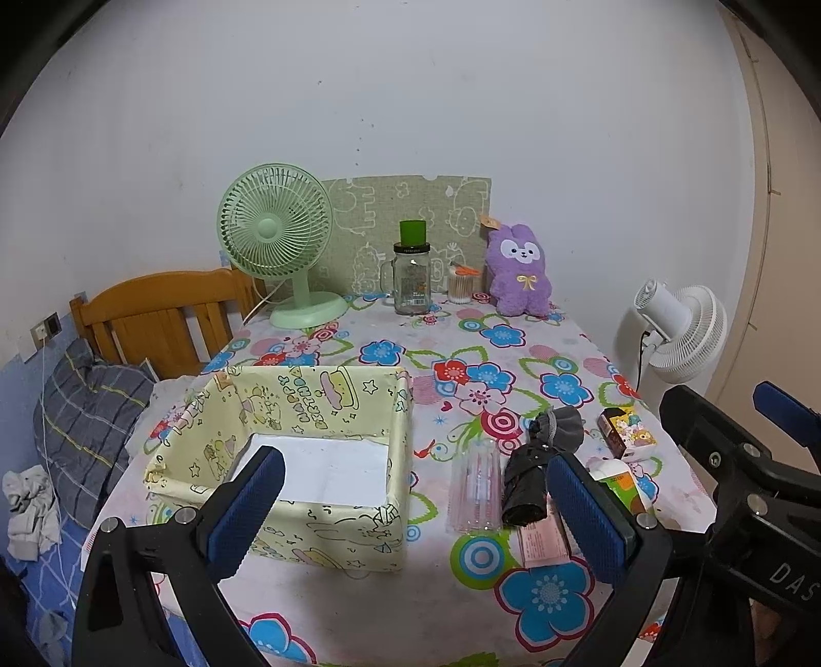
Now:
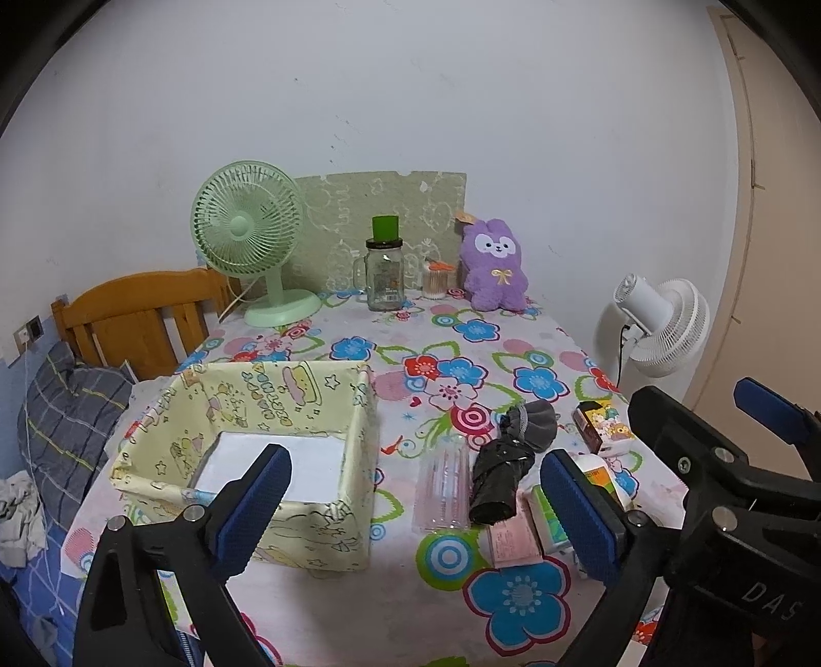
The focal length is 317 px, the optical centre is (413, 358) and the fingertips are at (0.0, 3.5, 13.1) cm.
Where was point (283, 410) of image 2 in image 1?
[319, 414]
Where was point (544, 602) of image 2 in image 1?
[570, 600]
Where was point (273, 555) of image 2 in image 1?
[311, 557]
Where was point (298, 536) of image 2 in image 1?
[343, 538]
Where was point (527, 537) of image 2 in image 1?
[555, 539]
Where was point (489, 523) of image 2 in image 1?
[520, 524]
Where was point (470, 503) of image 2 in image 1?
[503, 505]
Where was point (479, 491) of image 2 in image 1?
[512, 494]
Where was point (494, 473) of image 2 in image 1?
[526, 476]
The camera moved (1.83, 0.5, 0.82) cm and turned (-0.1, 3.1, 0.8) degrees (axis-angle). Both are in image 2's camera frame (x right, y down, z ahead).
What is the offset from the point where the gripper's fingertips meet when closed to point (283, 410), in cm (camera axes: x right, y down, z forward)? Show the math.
Same point in image 1: (319, 414)
Lens distortion: too large to triangulate
Depth ≈ 29.2 cm
Right of the camera ≈ -12.9 cm
Down from the camera ≈ 5.2 cm
From the fingertips = (right, down, depth) - fingertips = (-12.9, 5.2, 29.2) - (0.0, 3.5, 13.1) = (-12.9, 1.7, 16.1) cm
Is that point where the fingertips would close? no
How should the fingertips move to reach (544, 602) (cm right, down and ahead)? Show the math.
Same point in image 1: (570, 600)
Lens distortion: too large to triangulate
Depth ≈ 16.8 cm
Right of the camera ≈ 9.8 cm
Down from the camera ≈ 18.1 cm
From the fingertips = (right, down, depth) - fingertips = (9.8, 18.1, 16.8) - (0.0, 3.5, 13.1) = (9.8, 14.6, 3.7) cm
Is that point where the fingertips would close? no
